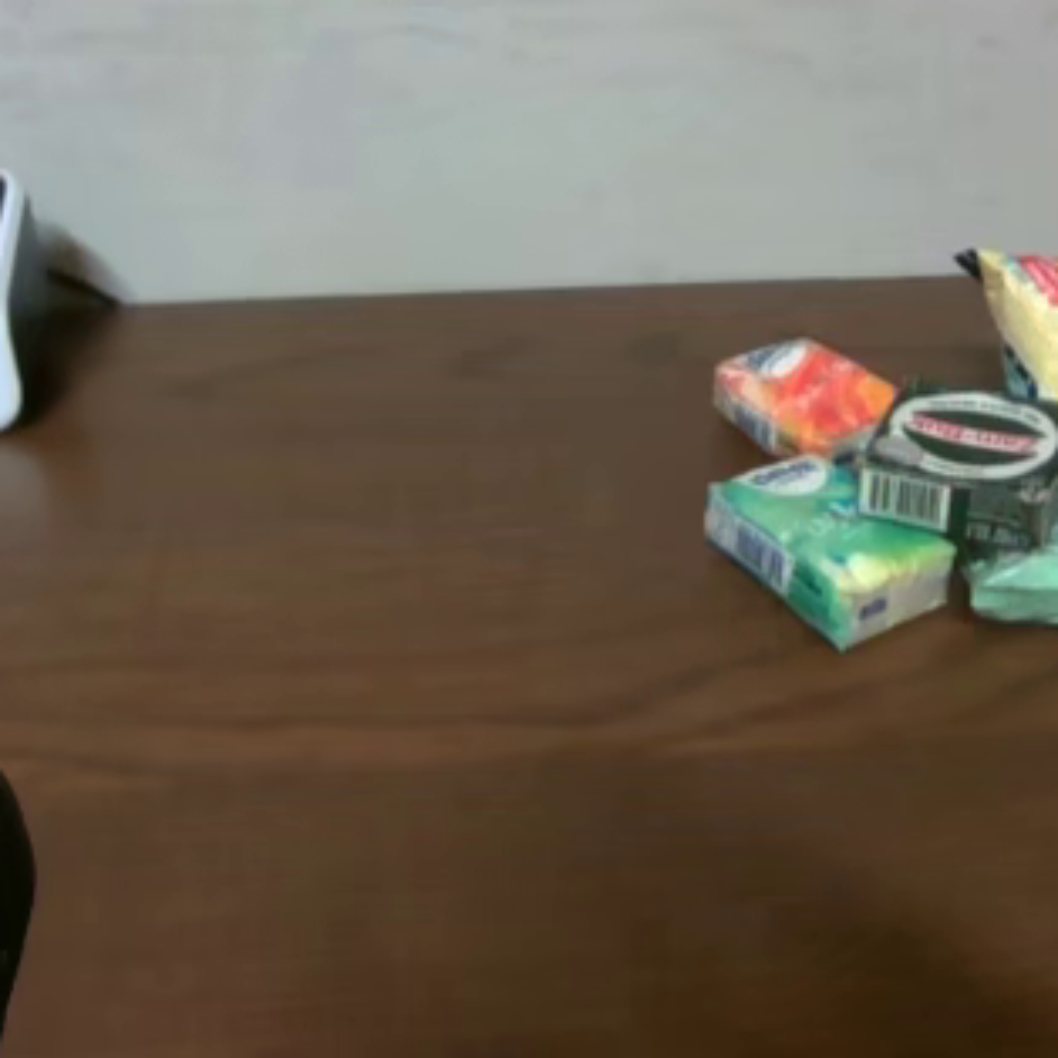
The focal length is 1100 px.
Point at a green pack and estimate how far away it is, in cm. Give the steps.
Position in the image: (857, 571)
Opposite edges: (749, 474), (916, 615)
Apparent size = sqrt((916 - 749)**2 + (615 - 474)**2) = 219 px
True size ~ 7.6 cm
Depth = focal length * true size / apparent size = 1100 * 7.6 / 219 = 38.2 cm
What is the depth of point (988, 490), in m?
0.36
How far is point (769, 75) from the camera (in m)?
0.56
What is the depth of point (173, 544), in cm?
41.4
